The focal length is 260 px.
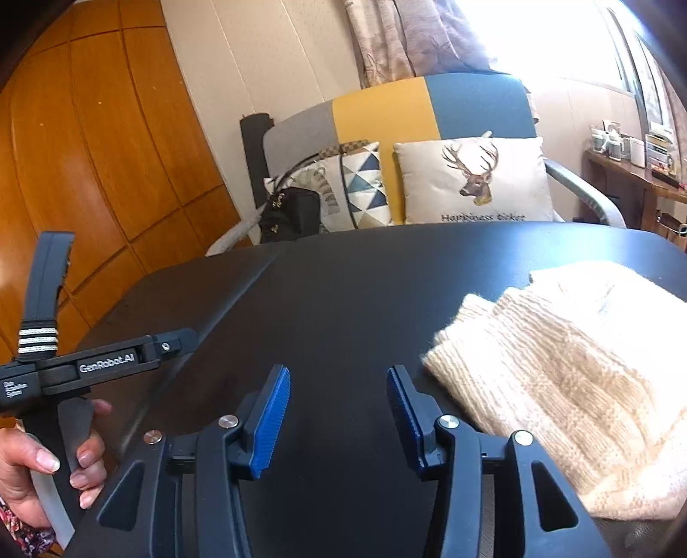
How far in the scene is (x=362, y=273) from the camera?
363 millimetres

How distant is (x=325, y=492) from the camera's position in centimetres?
14.7

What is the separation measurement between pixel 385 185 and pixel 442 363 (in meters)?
0.844

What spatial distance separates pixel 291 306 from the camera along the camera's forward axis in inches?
13.83

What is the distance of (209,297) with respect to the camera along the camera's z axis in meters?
0.473

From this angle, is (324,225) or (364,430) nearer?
(364,430)

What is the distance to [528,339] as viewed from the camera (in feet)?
0.494

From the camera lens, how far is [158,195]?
1047 millimetres

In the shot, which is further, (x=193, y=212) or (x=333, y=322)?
(x=193, y=212)

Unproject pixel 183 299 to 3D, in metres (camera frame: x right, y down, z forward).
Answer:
(-0.343, -0.002, 0.518)

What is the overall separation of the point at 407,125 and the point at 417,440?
980 millimetres

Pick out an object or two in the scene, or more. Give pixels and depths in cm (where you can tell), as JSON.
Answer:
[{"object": "black padded table", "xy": [344, 301], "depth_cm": 32.6}, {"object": "wooden wardrobe", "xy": [107, 172]}, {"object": "cream knitted sweater", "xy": [567, 369]}]

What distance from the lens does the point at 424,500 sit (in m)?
0.125

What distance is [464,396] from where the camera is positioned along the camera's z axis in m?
0.159

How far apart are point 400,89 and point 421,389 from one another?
0.995 meters

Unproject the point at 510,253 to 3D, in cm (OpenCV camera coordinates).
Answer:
(22.6, -6.1, 29.3)

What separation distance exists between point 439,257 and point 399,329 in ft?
0.458

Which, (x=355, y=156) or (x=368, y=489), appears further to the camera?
(x=355, y=156)
